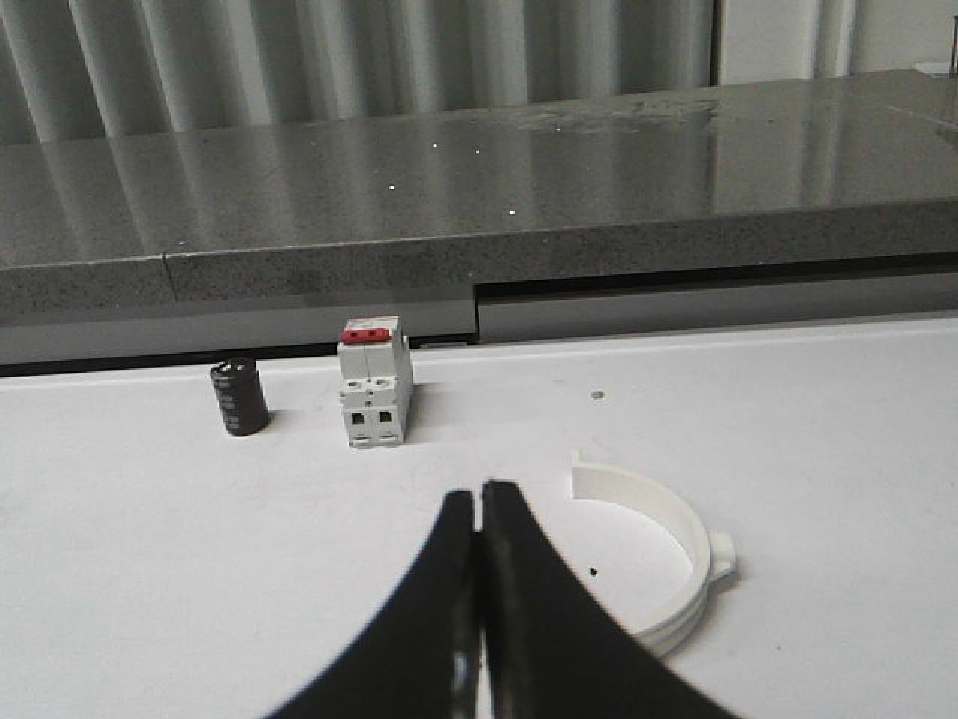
1. Can you estimate how long the cylinder at pixel <237, 388> is? Round it.
around 2 inches
2. How far does the breaker at pixel <374, 345> lie from the point of view of this shot? Round it.
That's 18 inches.
